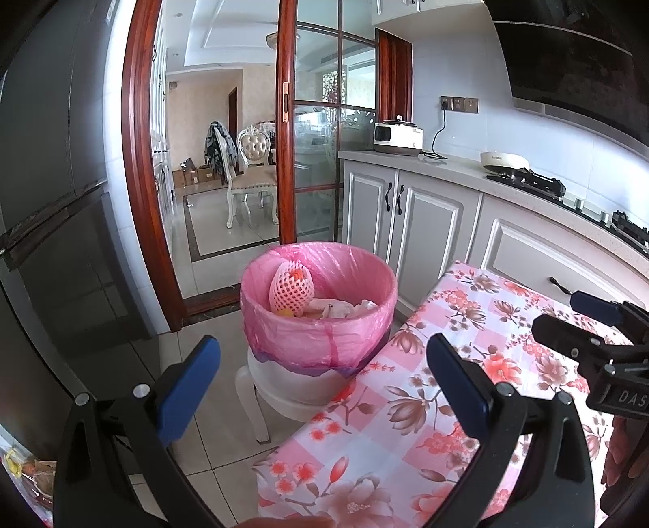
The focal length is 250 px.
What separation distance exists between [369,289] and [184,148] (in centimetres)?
557.7

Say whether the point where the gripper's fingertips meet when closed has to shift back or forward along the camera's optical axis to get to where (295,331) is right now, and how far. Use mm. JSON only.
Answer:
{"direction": "forward", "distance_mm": 158}

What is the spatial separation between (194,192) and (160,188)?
9.159 feet

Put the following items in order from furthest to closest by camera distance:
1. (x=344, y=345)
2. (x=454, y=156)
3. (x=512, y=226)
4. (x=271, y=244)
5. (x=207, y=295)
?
(x=271, y=244) > (x=207, y=295) > (x=454, y=156) > (x=512, y=226) > (x=344, y=345)

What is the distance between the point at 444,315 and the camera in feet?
1.32

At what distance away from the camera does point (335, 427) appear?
0.787 feet

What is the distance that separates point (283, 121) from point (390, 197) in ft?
2.14

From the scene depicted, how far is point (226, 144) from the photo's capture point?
7.008ft

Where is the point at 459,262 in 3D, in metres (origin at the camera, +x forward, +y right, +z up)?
(0.574, 0.347, 0.011)

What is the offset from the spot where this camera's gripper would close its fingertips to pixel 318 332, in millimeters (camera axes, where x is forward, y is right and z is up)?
(155, -6, -40)

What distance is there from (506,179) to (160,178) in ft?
7.72

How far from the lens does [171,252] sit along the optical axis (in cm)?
196.9

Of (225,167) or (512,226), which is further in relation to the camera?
(225,167)

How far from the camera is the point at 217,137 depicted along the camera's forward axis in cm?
202.3

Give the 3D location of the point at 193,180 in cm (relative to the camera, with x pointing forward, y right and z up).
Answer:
(458.7, -278.5, 183.9)

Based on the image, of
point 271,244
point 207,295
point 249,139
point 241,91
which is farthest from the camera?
point 241,91

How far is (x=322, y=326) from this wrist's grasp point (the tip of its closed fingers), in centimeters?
15.5

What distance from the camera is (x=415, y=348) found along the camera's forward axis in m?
0.34

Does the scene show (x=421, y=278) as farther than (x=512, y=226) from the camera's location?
Yes

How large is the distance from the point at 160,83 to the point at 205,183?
304.6 cm

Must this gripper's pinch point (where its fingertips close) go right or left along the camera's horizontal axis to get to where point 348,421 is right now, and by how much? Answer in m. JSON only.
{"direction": "right", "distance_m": 0.028}

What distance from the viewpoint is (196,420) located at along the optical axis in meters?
0.74

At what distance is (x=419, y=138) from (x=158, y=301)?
1603 millimetres

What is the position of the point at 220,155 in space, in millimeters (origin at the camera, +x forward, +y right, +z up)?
(2212, -1050, 1138)

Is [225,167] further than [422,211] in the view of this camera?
Yes

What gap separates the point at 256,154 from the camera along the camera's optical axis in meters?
3.21

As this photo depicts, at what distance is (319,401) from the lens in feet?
1.28
